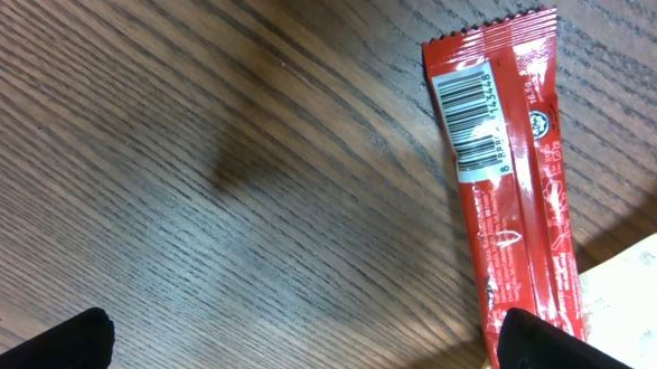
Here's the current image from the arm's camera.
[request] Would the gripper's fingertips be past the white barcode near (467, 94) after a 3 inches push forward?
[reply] Yes.
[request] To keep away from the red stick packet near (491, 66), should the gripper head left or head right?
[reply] left
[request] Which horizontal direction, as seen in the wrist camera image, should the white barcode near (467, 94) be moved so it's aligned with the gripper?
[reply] left
